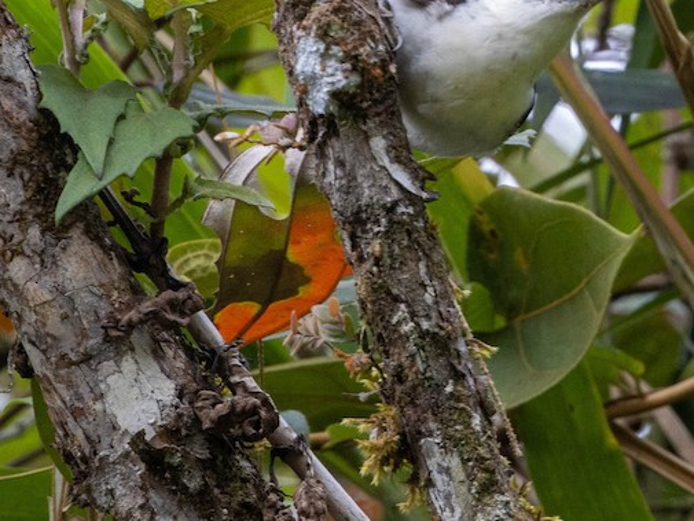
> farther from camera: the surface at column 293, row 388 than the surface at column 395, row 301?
yes
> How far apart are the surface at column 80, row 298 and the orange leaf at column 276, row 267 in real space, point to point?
Going straight from the surface at column 80, row 298 to the orange leaf at column 276, row 267 covers 3.9 inches.
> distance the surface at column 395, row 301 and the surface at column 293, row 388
The distance of the surface at column 395, row 301 from the surface at column 293, row 388 is about 7.2 inches.
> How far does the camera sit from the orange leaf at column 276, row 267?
The distance from the camera to the orange leaf at column 276, row 267 comes out to 25.2 inches.
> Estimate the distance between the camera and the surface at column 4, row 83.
The estimated depth of the surface at column 4, row 83 from the camera is 22.0 inches.
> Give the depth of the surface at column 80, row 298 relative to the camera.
The distance between the lens and the surface at column 80, row 298 is 21.8 inches.
